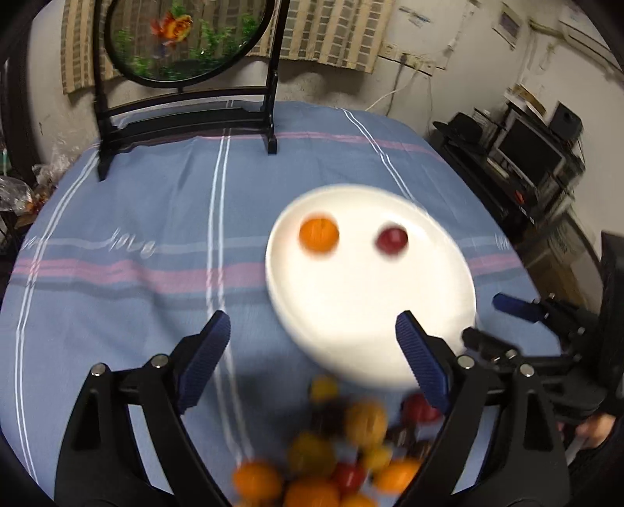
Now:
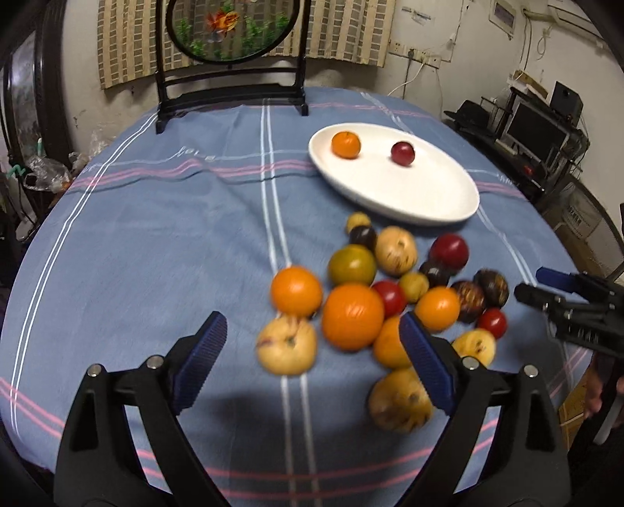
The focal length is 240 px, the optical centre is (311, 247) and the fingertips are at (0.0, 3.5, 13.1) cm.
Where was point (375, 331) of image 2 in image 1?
out of view
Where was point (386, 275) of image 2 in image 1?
[348, 450]
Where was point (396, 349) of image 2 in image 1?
out of view
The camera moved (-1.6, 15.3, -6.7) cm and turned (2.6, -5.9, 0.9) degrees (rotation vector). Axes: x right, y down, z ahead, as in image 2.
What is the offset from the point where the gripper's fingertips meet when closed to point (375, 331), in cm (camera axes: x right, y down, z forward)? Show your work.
Same point in image 1: out of view, so can't triangulate
Estimated depth ≈ 14.7 cm
Right of the camera ≈ 4.2 cm
Down from the camera ≈ 5.5 cm
From the fingertips = (right, down, depth) − fingertips = (4.2, 5.5, 14.7) − (0.0, 3.5, 13.1) = (4.2, 2.0, 1.6) cm
Is that point where the fingertips would close? no
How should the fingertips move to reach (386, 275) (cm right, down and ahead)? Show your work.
Same point in image 1: (348, 450)
Lens distortion: too large to triangulate
Estimated depth ≈ 21.2 cm
Right of the camera ≈ 6.8 cm
Down from the camera ≈ 2.5 cm
From the fingertips = (right, down, depth) − fingertips = (6.8, 2.5, 21.2) − (0.0, 3.5, 13.1) = (6.8, -1.0, 8.1) cm
Is that point where the fingertips would close? no
